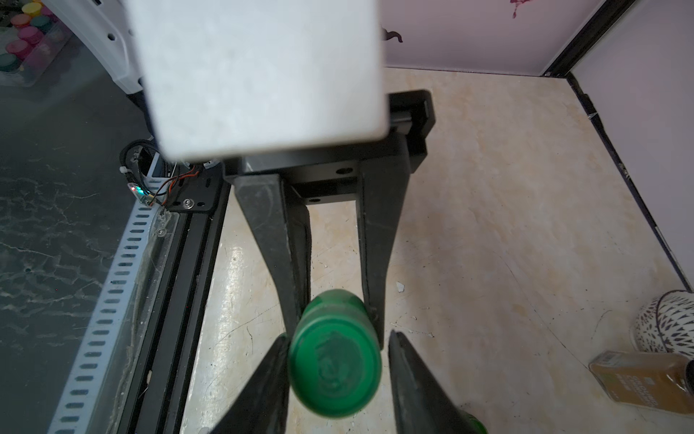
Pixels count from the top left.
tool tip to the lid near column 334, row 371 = 13 mm.
